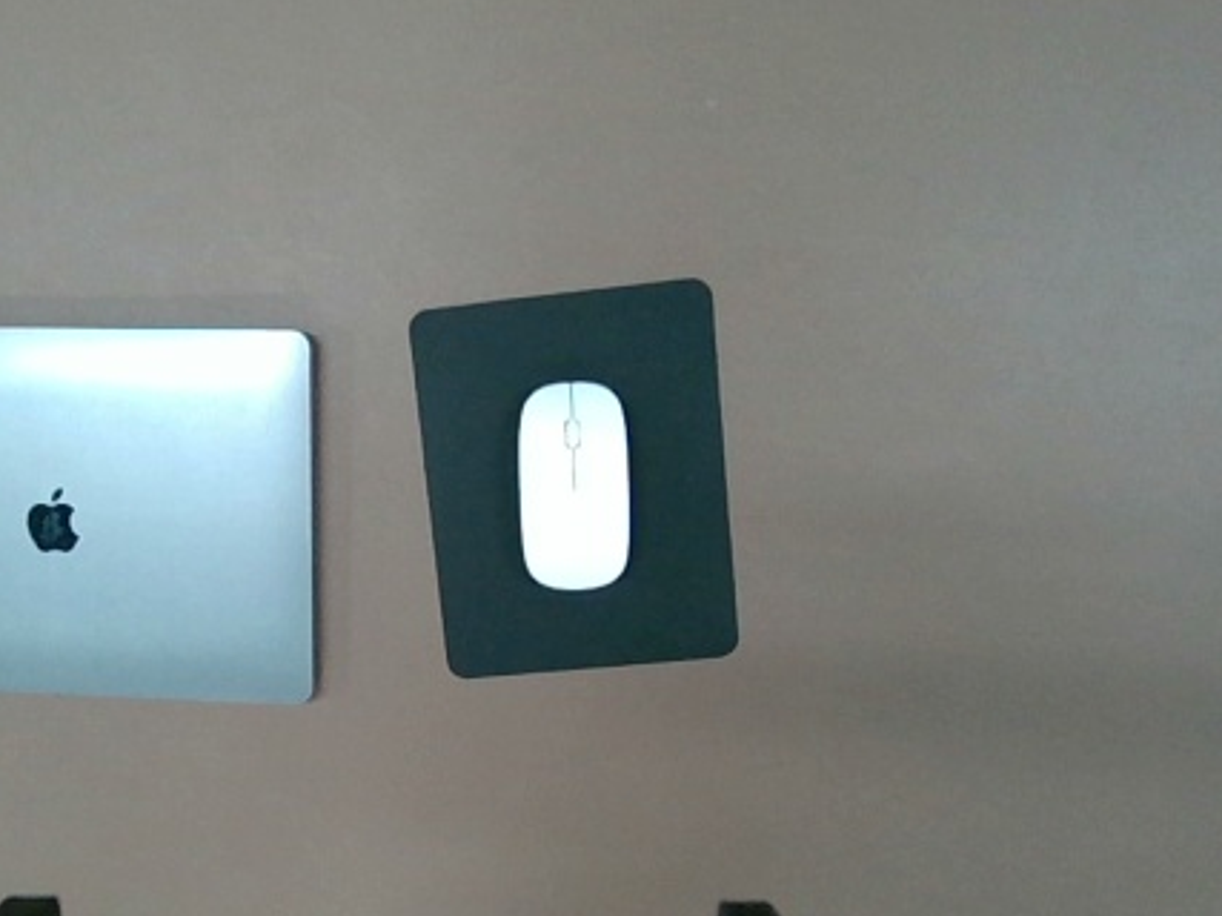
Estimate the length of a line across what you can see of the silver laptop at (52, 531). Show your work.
True span ≈ 20.9 cm
Endpoints: (51, 692), (54, 331)
Span in the image = √((54 - 51)² + (692 - 331)²) = 361 px
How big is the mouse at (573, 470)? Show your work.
True span ≈ 11.3 cm
Endpoints: (573, 382), (573, 591)
Span in the image = 591 - 382 = 209 px
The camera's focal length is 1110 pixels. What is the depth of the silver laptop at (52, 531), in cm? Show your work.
Depth = focal length × true span / span in the image = 1110 × 20.9 / 361 = 64.3 cm
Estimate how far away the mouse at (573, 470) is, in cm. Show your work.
Depth = focal length × true span / span in the image = 1110 × 11.3 / 209 = 60.0 cm
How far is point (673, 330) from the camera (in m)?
0.597
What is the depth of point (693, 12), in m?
0.572
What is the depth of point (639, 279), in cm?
59.5
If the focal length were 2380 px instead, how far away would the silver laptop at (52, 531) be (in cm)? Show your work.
Depth = focal length × true span / span in the image = 2380 × 20.9 / 361 = 137.8 cm
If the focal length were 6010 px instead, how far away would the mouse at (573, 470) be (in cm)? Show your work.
Depth = focal length × true span / span in the image = 6010 × 11.3 / 209 = 324.9 cm
